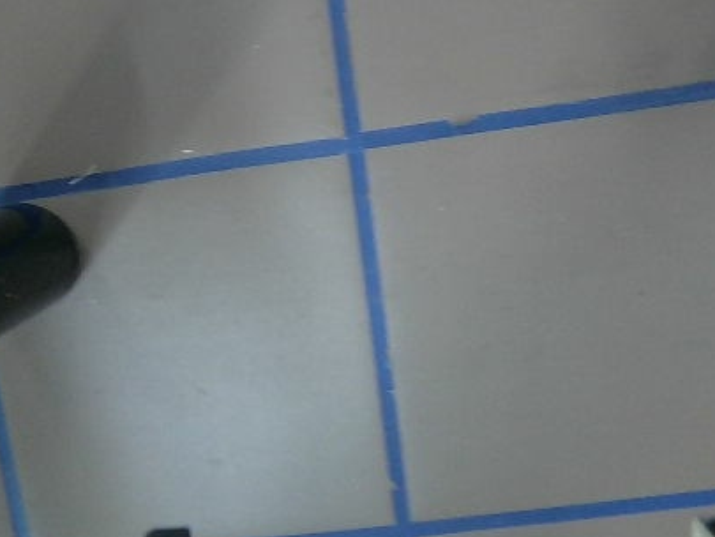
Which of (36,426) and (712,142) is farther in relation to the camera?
(36,426)

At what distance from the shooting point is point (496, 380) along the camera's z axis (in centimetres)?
48.1

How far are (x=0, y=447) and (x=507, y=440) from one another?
1.020 feet

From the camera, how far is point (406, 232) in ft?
1.534

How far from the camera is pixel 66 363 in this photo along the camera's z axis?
501mm

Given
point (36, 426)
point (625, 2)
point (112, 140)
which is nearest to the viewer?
point (625, 2)

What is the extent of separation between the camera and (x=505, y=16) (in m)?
0.439

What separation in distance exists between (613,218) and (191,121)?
24.6 centimetres

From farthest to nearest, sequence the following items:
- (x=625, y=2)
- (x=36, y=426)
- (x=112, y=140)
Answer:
(x=36, y=426) → (x=112, y=140) → (x=625, y=2)

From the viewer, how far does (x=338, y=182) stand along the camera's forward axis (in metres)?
0.465

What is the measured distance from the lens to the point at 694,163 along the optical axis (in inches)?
17.58

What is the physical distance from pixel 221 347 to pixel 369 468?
0.116 m

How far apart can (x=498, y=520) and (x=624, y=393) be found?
0.108 meters

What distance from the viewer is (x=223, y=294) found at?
484 millimetres

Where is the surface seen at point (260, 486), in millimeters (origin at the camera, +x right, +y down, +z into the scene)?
(-59, 133, 506)

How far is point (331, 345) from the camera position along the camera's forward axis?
485 mm

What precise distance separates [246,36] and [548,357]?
25.2 centimetres

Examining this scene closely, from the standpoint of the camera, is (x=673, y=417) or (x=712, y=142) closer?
(x=712, y=142)

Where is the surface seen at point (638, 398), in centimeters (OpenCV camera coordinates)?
(16.4, 7.6, 47.6)

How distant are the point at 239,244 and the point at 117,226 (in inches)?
2.85

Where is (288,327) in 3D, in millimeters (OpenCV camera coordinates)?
(-40, 35, 485)

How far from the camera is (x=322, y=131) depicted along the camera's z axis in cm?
46.0
